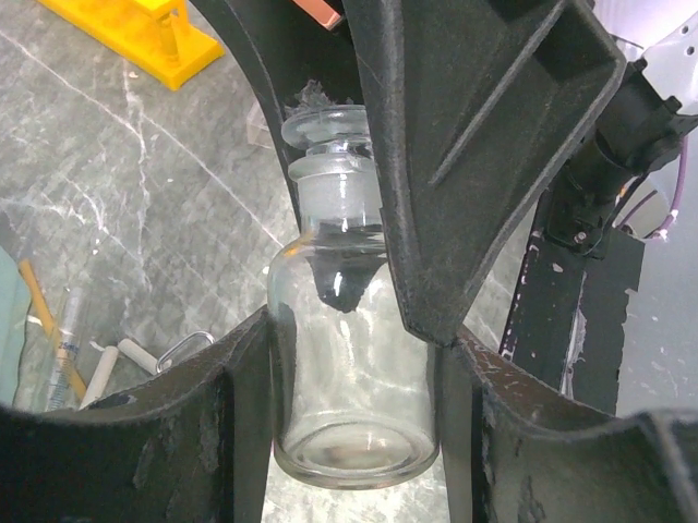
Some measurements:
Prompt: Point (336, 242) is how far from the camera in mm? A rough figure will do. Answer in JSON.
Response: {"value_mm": 116}

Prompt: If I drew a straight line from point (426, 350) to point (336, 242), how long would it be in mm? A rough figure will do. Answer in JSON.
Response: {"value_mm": 35}

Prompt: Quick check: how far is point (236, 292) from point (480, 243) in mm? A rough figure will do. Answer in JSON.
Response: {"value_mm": 337}

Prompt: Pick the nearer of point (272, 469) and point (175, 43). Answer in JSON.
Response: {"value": "point (272, 469)"}

